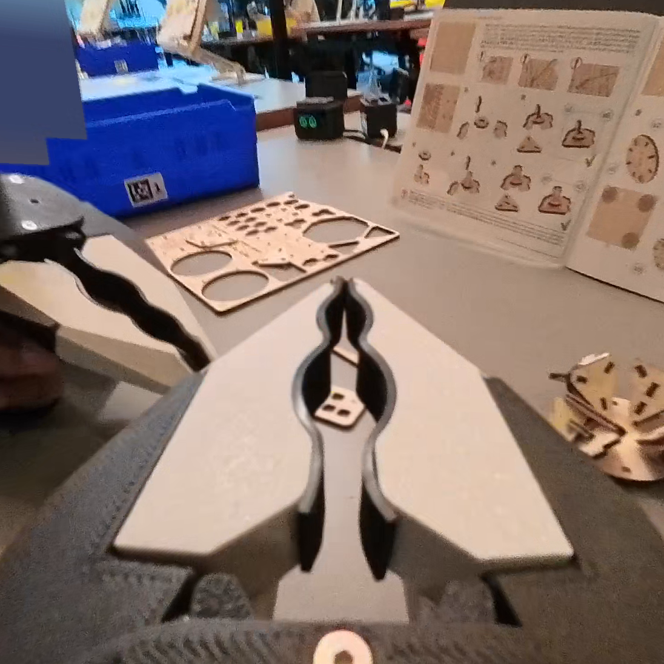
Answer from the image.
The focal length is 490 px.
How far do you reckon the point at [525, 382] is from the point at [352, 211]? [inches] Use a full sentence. As the crow flies, the point at [525, 382] to the point at [352, 211] is 11.6 inches.
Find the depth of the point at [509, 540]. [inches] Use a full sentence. The estimated depth of the point at [509, 540] from the camera is 2.6 inches.
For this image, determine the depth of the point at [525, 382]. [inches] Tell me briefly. The point at [525, 382] sits 10.5 inches from the camera.
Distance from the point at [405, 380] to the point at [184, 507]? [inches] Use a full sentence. From the point at [184, 507] to the point at [405, 380] it is 1.8 inches.
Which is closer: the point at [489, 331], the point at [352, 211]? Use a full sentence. In the depth comparison of the point at [489, 331] and the point at [352, 211], the closer one is the point at [489, 331].
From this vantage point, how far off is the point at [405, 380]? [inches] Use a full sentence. The distance from the camera to the point at [405, 380] is 3.7 inches.
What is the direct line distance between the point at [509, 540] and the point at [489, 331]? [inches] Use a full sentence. distance from the point at [509, 540] to the point at [489, 331] is roughly 10.2 inches
